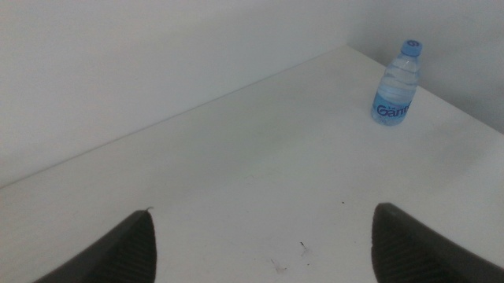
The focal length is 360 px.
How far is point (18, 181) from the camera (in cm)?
60.1
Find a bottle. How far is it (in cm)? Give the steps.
Pixel: (396, 90)
Edges: (383, 124), (415, 41)
Size in pixels = sqrt((415 - 383)^2 + (124 - 41)^2) = 89 px
True size: about 16.2 cm
Distance from the camera = focal length * true size / size in pixels = 360 * 16.2 / 89 = 65.5 cm
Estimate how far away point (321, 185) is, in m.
0.59
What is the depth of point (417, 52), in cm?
57.3
